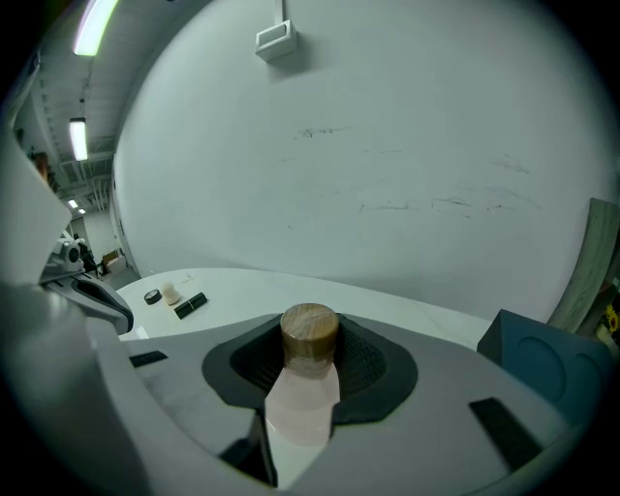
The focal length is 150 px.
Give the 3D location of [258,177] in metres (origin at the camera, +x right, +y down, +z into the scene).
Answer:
(-0.121, -0.155, 0.308)

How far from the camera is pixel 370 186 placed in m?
0.24

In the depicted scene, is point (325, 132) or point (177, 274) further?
point (177, 274)

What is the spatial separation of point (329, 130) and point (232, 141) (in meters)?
0.25

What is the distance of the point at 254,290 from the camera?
32.6cm

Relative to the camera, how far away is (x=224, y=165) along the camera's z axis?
327 millimetres

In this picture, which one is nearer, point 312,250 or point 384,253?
point 384,253

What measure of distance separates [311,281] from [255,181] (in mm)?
272

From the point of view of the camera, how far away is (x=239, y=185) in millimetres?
332

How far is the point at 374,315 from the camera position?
9.06 inches

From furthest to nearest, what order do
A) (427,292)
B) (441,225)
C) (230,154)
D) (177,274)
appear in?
(177,274) > (230,154) > (427,292) > (441,225)

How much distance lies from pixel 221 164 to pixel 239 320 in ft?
1.26

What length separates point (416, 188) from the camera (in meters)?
0.21

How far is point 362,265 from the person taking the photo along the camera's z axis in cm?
29.4

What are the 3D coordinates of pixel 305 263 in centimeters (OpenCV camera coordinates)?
(-1.2, 4.2, 34.0)

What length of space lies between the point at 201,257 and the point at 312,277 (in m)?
0.47

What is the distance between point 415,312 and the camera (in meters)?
0.22
